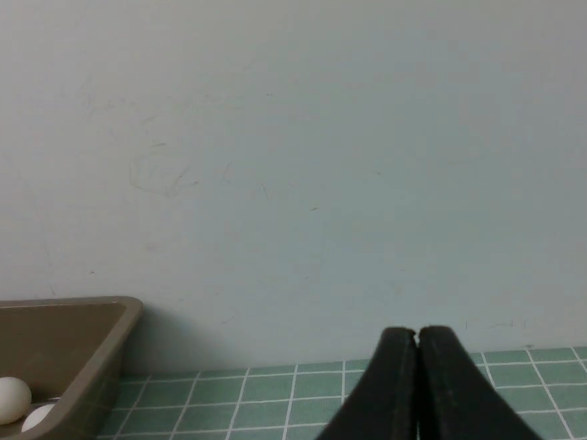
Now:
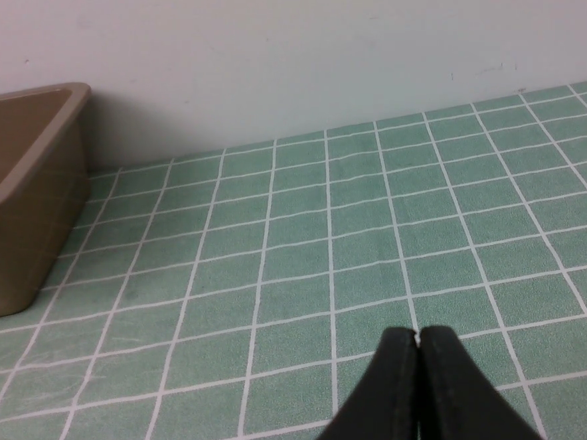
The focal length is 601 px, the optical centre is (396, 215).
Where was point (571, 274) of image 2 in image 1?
out of view
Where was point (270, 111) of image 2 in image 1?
[297, 339]
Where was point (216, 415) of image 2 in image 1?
out of view
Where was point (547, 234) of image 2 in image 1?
out of view
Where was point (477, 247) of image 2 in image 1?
out of view
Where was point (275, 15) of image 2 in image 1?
[318, 261]
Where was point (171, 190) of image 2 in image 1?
[193, 408]
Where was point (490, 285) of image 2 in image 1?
out of view
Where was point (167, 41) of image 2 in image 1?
[220, 271]
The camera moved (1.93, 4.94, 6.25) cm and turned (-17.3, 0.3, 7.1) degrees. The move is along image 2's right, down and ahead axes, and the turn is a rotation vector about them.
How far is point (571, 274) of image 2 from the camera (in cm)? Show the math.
Same point in image 1: out of view, so can't triangulate
Estimated depth ≈ 37.0 cm
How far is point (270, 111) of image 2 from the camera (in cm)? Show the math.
Same point in image 1: (297, 339)
Lens distortion: small
With the camera's turn undone = (297, 339) rotated by (17.3, -0.3, -7.1) degrees = (300, 167)
Parallax in y = 167 − 111 = 56 px
Pixels from centre = 167 − 215 = -48 px
Depth = (focal length × move down − pixels from centre × move ahead) / parallax = (601 × 4.94 − (-48) × 6.25) / 56 = (2968.94 − (-300)) / 56 = 3268.94 / 56 = 58.4 cm
